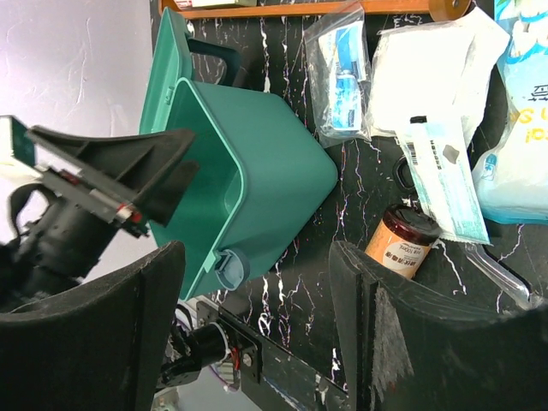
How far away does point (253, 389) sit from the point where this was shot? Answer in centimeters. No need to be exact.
53 cm
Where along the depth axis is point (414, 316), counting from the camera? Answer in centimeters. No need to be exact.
7 cm
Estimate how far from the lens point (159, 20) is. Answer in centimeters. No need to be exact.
65 cm
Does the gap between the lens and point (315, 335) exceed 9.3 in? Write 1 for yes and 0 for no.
1
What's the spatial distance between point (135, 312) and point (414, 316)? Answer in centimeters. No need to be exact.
7 cm
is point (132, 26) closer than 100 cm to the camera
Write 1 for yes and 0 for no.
1
